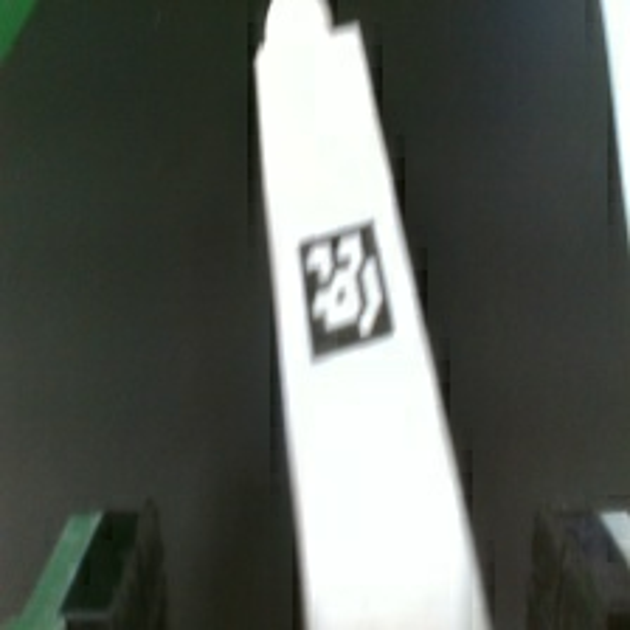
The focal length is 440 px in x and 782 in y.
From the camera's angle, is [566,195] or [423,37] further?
[423,37]

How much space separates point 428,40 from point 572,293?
81 mm

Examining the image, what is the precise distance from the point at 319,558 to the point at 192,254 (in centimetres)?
8.4

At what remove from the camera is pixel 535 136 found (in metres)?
0.16

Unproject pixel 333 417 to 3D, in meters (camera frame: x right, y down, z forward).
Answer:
(0.003, 0.012, 0.090)

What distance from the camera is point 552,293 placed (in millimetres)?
140

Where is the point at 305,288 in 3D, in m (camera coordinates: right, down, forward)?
(-0.003, -0.003, 0.101)

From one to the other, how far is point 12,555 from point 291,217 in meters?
0.09

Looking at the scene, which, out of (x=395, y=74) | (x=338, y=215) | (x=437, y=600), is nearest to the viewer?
(x=437, y=600)

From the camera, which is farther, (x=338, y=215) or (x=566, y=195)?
(x=566, y=195)

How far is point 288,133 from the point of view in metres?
0.12

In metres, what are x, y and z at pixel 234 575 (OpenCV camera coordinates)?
(-0.021, 0.037, 0.110)

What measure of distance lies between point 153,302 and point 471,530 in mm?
99

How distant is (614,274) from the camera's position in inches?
5.62

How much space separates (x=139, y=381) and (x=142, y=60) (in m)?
0.09

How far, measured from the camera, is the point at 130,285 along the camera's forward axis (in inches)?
5.55

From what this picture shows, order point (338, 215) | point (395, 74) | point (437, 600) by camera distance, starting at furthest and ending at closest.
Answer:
point (395, 74) > point (338, 215) > point (437, 600)

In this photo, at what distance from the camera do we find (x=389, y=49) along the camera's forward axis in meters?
0.18

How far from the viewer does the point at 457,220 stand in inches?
5.92

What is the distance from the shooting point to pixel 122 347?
13.3cm

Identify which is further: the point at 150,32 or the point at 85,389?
the point at 150,32

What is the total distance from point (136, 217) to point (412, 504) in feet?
0.36

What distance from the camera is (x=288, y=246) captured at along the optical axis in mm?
106
